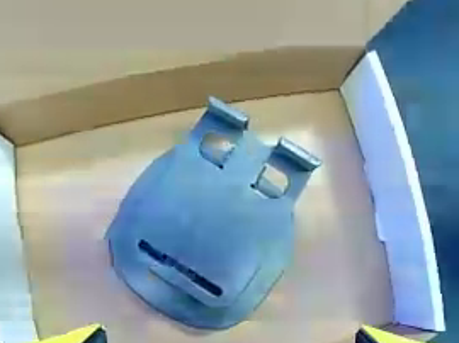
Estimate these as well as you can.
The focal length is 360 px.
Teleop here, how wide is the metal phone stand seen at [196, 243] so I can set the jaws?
around 7.9cm
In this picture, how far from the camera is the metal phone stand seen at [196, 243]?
around 15.3cm
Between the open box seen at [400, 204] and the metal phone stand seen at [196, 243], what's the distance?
around 9.4cm
